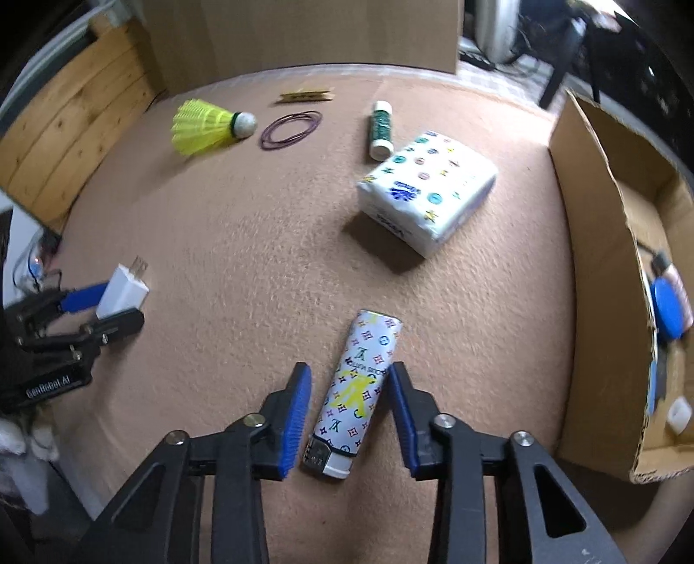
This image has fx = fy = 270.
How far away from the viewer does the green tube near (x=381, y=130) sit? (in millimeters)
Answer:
166 mm from the camera.
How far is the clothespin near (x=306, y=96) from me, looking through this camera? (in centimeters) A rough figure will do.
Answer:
About 21 cm.
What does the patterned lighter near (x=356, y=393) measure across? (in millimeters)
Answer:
Close to 22 mm.
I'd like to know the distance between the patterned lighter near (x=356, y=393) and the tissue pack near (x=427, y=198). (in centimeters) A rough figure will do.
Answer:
My estimate is 10 cm.
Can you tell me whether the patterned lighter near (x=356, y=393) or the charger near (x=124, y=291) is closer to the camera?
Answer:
The patterned lighter, I think.
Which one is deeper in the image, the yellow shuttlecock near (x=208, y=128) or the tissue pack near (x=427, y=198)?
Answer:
The farther one is the yellow shuttlecock.
